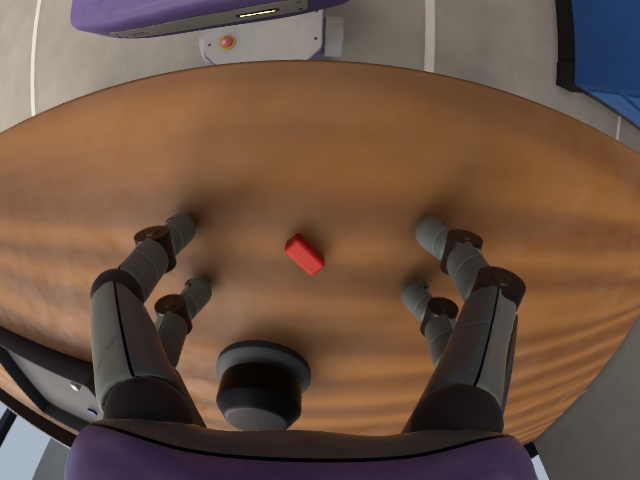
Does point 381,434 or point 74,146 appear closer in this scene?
point 74,146

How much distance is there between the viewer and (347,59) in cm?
82.9

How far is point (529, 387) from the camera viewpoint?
230mm

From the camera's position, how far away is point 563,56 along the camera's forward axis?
28.00 inches

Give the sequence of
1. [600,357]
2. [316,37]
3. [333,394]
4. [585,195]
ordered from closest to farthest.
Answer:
[585,195] < [333,394] < [600,357] < [316,37]

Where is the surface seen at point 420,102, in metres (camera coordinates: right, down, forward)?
(0.045, -0.061, 0.107)

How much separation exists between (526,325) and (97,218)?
31.6 cm

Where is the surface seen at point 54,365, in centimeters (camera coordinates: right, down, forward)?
(-27.1, 12.8, 16.7)

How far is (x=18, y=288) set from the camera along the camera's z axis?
0.493 ft

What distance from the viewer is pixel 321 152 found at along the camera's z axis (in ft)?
0.38

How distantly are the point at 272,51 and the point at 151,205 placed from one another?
2.251 feet

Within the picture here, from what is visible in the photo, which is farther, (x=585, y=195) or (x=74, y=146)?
(x=585, y=195)

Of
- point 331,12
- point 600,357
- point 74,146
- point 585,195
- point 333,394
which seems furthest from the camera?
point 331,12

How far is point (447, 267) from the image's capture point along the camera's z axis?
10.2cm

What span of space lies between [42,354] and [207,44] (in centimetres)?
78.2

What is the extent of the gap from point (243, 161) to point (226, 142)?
1.2cm

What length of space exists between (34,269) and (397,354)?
0.30m

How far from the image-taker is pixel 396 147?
0.381 feet

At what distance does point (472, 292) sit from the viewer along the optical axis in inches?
3.06

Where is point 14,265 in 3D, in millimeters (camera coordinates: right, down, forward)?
(-278, 23, 139)

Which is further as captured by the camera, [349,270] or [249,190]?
[349,270]

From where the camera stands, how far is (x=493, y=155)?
11.7 centimetres

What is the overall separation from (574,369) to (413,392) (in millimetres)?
275
